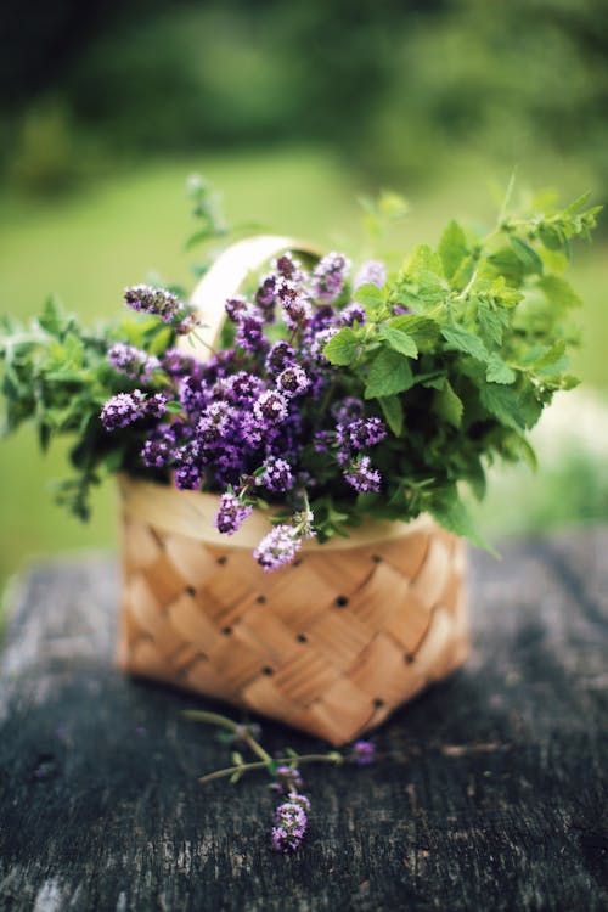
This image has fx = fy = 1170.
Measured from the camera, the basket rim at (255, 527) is 57.4 cm away.
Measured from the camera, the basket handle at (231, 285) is 59.0 cm away.
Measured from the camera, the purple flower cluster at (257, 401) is 53.8 cm away.
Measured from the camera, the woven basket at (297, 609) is 59.4 cm away.
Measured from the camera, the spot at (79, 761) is 62.2 cm away.
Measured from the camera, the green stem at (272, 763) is 60.6 cm away.
